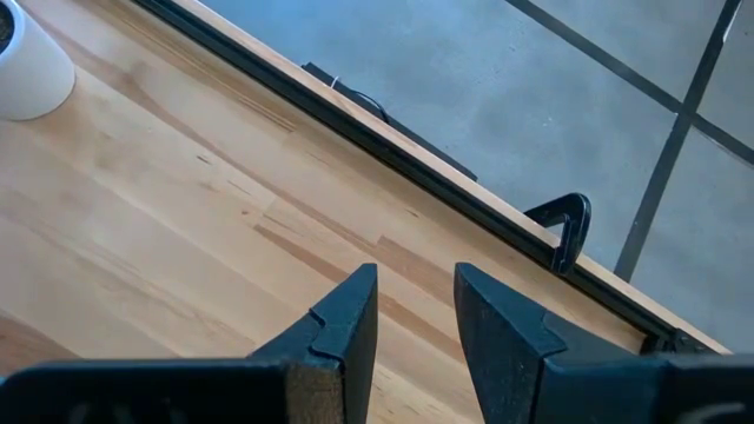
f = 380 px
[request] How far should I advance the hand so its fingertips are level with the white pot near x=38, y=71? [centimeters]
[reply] 28.0
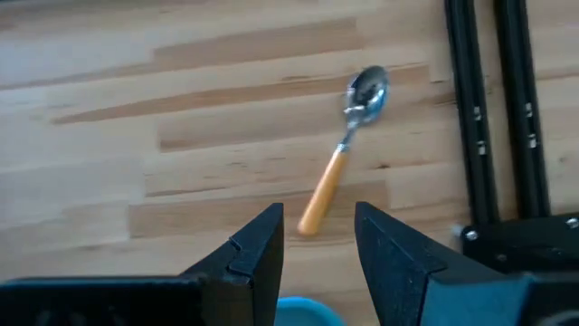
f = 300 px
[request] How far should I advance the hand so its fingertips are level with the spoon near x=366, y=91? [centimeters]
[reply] 23.5
